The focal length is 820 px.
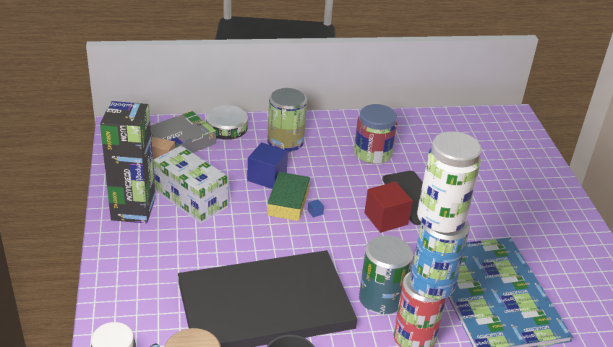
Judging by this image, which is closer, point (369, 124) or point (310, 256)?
point (310, 256)

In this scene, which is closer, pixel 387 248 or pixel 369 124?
pixel 387 248

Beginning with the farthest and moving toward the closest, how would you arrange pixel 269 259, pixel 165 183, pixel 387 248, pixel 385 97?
pixel 385 97, pixel 165 183, pixel 269 259, pixel 387 248

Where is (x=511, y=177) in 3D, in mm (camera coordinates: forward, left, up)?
(1610, -404, -8)

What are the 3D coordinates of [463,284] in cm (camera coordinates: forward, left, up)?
(134.8, -26.0, -18.3)

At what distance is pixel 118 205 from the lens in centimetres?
141.5

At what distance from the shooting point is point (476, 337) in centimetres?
125.7

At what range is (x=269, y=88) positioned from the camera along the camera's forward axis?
1.773 meters

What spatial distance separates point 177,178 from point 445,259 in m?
0.537

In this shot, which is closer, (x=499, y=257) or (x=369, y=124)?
(x=499, y=257)

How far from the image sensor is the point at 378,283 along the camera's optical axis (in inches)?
49.49

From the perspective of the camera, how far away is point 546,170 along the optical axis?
1636mm

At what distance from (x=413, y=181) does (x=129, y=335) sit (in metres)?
0.676

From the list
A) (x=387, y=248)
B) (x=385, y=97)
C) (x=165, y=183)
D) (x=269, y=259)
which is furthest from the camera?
(x=385, y=97)

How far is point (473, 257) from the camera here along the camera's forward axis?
1.401 m

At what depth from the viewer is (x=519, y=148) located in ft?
5.547

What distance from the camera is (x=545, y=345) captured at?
4.164 feet

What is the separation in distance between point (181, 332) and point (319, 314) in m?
0.260

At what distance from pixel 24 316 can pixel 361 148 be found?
1.383 m

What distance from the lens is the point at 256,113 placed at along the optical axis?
5.693 feet

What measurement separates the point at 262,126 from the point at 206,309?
0.543m

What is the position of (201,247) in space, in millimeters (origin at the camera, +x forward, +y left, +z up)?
(1397, 180, -127)

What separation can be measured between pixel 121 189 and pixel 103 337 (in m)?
0.358
